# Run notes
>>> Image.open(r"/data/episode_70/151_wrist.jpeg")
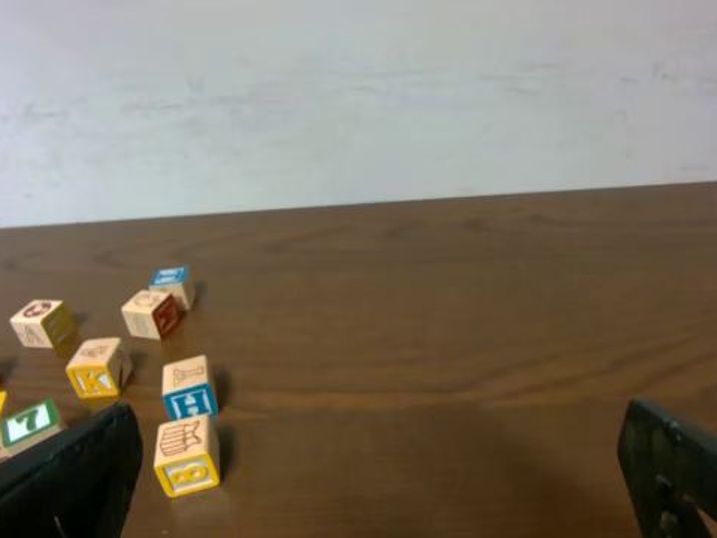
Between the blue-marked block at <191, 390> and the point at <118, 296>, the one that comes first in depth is the blue-marked block at <191, 390>.
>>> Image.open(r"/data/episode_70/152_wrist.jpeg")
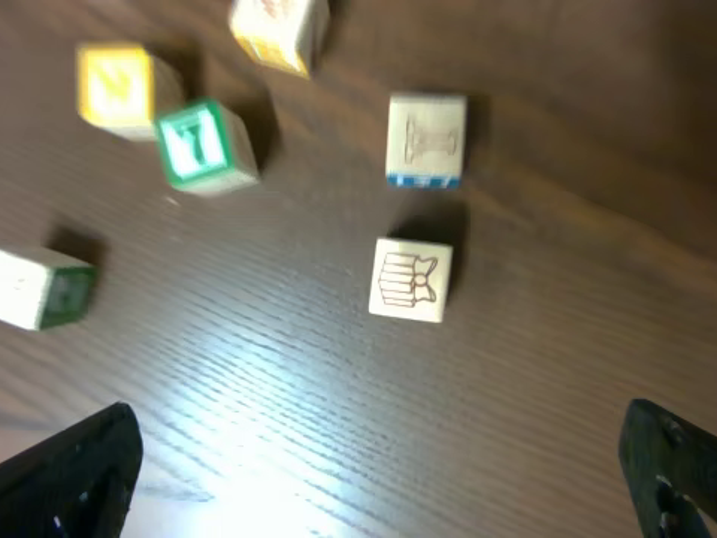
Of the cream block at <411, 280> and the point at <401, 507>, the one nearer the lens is the cream block at <411, 280>.
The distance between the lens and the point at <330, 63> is 22.2 centimetres.
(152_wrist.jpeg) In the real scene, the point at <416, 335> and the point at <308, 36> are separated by 13.8 centimetres, point to point.
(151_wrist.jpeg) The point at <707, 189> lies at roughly 56.9 centimetres from the camera.
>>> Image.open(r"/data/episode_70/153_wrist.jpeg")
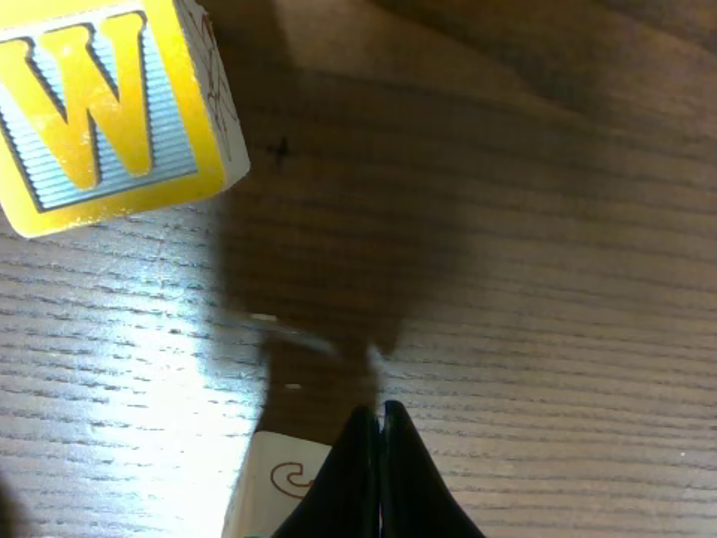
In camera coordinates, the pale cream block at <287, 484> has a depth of 10.1 centimetres.
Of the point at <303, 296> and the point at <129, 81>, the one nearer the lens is the point at <129, 81>.
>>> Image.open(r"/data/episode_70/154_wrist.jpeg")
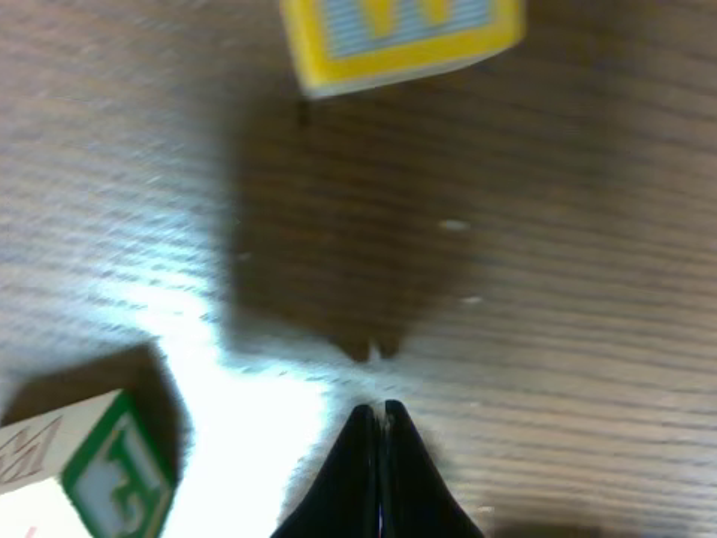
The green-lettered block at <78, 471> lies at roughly 8.6 centimetres from the camera.
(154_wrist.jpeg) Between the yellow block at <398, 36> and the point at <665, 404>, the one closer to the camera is the yellow block at <398, 36>.
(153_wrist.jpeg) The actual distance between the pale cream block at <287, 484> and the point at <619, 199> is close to 9.5 centimetres.
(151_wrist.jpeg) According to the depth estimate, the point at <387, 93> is 52.1 centimetres from the camera.
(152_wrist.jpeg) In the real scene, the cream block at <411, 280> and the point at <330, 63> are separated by 10.8 centimetres, point to point.
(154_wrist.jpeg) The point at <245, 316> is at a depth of 10.5 centimetres.
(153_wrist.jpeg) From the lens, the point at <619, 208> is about 10.7 centimetres away.
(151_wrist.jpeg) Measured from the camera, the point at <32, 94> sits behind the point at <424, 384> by 21.0 centimetres.
